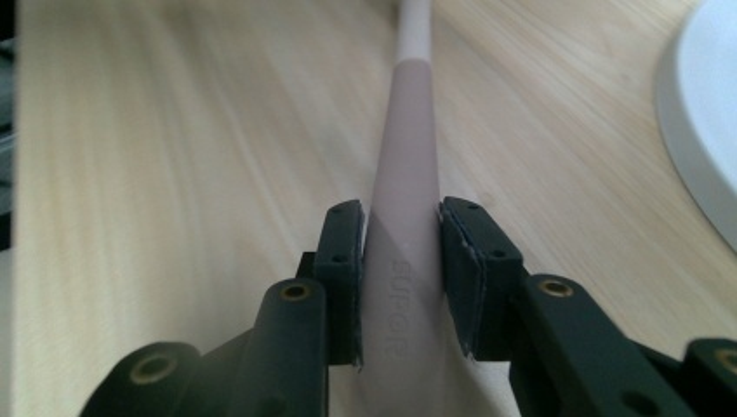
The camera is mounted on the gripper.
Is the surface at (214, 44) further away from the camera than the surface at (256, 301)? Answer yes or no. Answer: yes
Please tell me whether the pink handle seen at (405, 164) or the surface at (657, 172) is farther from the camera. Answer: surface at (657, 172)
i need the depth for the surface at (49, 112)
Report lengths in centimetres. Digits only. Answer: 16
